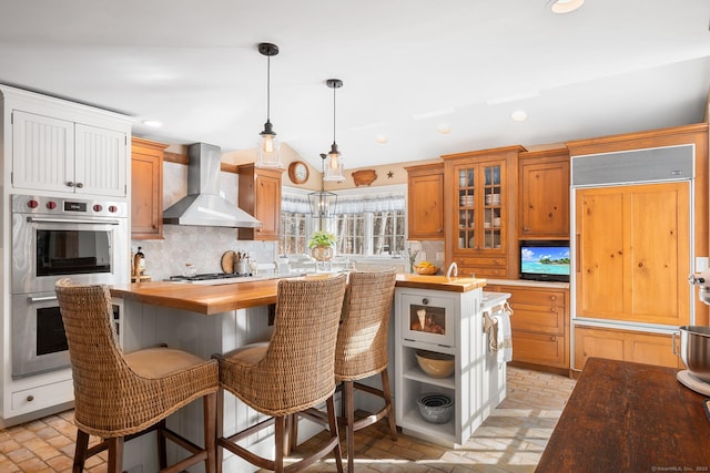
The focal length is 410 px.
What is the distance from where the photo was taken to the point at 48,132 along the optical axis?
3.08 m

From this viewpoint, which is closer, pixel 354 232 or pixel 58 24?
pixel 58 24

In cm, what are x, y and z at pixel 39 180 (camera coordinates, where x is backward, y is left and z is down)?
(-303, 234, -42)

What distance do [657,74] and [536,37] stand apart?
6.38 feet

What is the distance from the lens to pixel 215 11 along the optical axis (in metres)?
2.04

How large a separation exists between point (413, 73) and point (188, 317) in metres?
2.15

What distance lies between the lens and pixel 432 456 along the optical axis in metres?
2.40

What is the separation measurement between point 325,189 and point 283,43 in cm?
432

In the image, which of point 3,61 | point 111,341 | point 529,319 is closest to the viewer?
point 111,341

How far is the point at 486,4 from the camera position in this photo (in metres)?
1.98

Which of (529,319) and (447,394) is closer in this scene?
(447,394)

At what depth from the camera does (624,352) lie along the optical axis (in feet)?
12.0

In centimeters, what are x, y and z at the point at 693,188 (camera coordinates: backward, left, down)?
(-337, -279, -39)

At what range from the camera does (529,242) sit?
4.37 metres

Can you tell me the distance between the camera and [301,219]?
6605 millimetres

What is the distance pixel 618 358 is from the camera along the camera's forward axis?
366 centimetres

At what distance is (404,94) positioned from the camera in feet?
10.8

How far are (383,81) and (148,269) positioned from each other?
313 cm

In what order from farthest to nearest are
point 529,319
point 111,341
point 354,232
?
point 354,232 > point 529,319 > point 111,341

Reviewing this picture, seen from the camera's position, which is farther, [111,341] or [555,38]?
[555,38]

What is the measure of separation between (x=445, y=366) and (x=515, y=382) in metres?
1.57

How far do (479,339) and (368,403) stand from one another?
3.20 ft

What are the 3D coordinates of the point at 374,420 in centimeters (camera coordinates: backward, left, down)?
(-236, -11, 106)
